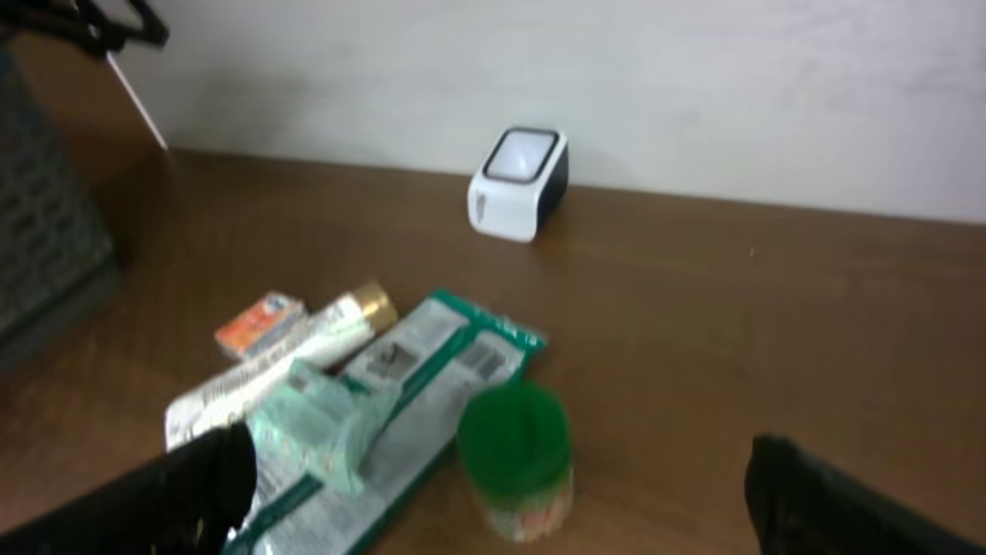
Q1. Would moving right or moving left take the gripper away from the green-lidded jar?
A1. left

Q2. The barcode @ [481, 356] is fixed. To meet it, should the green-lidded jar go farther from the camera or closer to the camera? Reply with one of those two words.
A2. farther

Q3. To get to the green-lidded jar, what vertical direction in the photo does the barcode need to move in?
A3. down

